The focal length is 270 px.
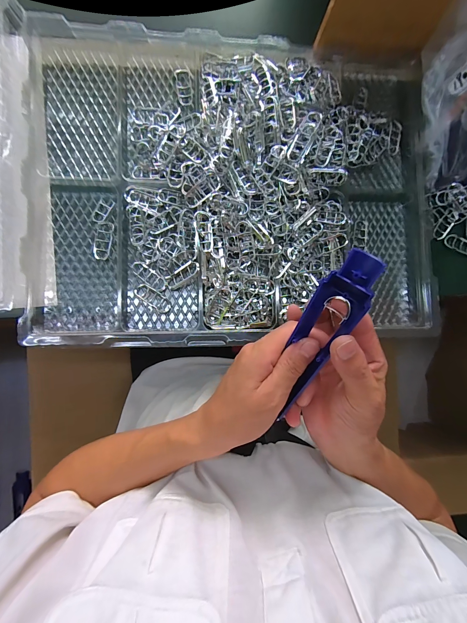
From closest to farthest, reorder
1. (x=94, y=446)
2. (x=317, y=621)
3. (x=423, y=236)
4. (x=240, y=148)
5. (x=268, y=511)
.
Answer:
(x=317, y=621)
(x=268, y=511)
(x=94, y=446)
(x=240, y=148)
(x=423, y=236)

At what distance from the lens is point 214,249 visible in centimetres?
37.6

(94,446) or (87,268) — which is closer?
(94,446)

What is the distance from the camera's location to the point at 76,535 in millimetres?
240

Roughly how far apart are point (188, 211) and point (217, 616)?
40.2 cm

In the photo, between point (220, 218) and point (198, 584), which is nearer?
point (198, 584)

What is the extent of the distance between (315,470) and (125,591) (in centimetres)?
20.2

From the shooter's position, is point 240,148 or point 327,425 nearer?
point 327,425

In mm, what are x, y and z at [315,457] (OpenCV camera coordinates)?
(95, 170, 314)

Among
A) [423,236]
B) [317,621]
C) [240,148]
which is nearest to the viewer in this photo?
[317,621]

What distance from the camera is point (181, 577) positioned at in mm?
199

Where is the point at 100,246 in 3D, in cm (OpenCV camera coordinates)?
(-18.0, -8.8, 37.6)

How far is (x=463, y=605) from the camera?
177 millimetres

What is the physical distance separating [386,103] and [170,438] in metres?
0.572

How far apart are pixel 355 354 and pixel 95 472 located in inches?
11.61

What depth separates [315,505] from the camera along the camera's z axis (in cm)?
26.6

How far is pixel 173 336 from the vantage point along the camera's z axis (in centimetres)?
34.9

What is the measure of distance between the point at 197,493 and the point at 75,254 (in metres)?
0.328

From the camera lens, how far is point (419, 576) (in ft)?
0.657

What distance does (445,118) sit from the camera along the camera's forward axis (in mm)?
404

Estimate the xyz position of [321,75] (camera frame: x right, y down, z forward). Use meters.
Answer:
(0.128, -0.343, 0.411)

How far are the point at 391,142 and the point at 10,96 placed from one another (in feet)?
1.789

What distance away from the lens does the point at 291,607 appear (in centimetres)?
19.4
